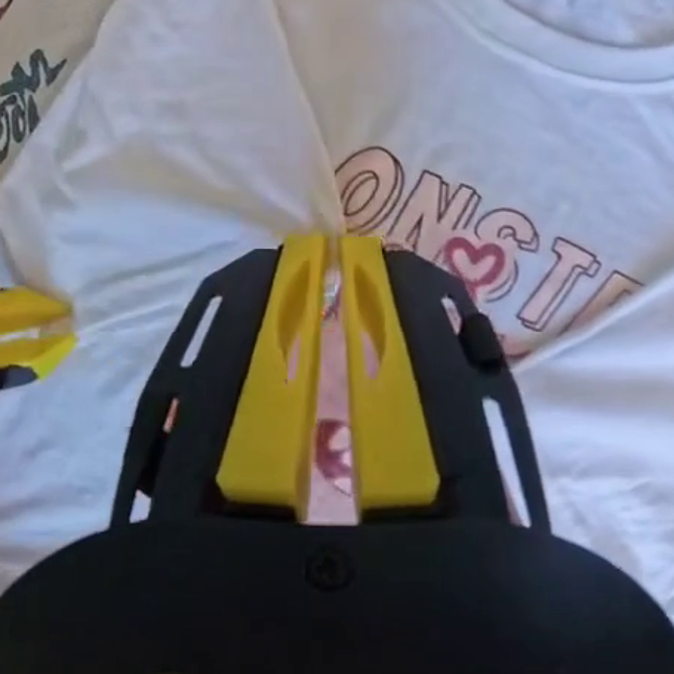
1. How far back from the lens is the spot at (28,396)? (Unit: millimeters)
222 millimeters
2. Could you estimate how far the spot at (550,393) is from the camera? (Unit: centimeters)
17 centimeters
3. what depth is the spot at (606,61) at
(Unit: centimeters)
14 centimeters
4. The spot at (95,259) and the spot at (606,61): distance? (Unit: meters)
0.27 meters
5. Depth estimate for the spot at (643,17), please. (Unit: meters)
0.13 meters
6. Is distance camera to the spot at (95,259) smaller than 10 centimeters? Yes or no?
no
